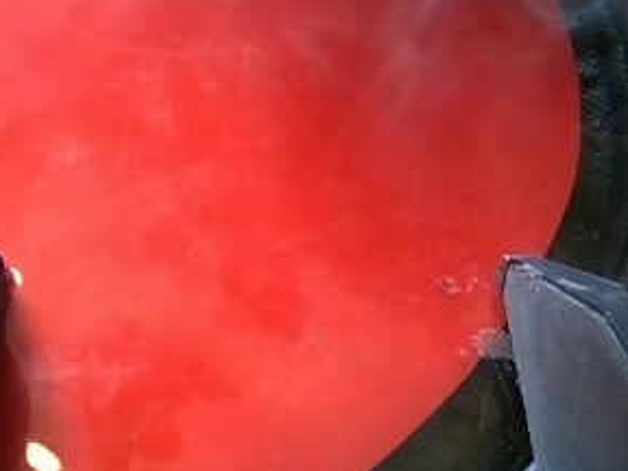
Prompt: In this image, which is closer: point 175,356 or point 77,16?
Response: point 175,356

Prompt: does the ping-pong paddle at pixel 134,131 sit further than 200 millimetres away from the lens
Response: no

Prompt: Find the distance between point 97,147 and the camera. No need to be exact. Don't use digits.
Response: one hundred thirty-six millimetres

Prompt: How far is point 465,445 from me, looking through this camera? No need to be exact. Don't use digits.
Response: one hundred twenty-six millimetres

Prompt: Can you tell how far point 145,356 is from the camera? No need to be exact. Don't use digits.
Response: one hundred twenty-three millimetres

